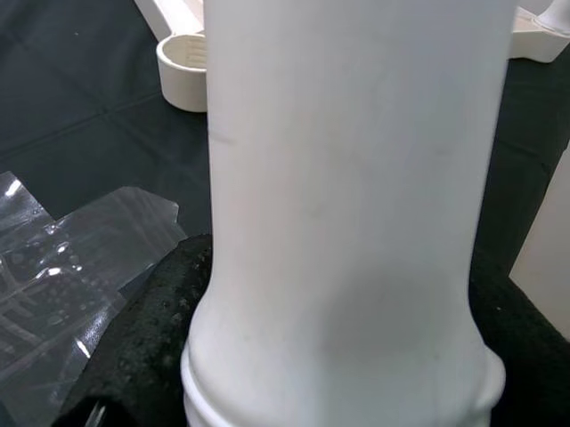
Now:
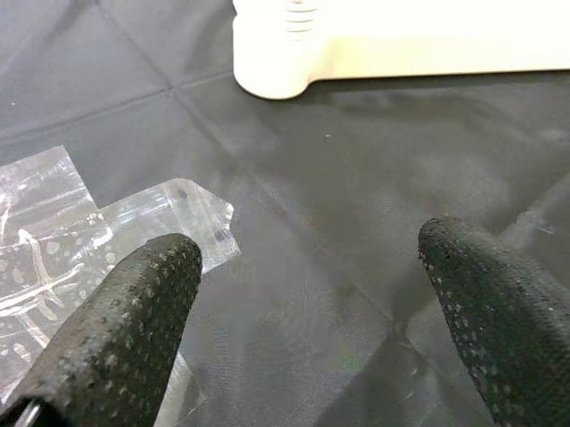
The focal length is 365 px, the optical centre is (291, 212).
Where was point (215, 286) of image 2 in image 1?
hidden
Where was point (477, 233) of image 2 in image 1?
moved
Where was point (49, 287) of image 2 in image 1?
[20, 291]
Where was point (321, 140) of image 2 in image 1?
hidden
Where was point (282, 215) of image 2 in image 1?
hidden
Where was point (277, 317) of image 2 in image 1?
hidden
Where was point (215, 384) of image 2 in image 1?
hidden
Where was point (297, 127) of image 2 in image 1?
hidden
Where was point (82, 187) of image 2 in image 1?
[35, 204]
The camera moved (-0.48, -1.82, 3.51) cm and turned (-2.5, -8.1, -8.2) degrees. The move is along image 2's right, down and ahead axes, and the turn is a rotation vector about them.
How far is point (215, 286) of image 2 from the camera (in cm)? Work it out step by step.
Same point in image 1: hidden, so can't triangulate
Depth by eye ≈ 15.5 cm
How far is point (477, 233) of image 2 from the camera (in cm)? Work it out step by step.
Same point in image 1: it moved, so can't triangulate
Depth by eye ≈ 8.2 cm
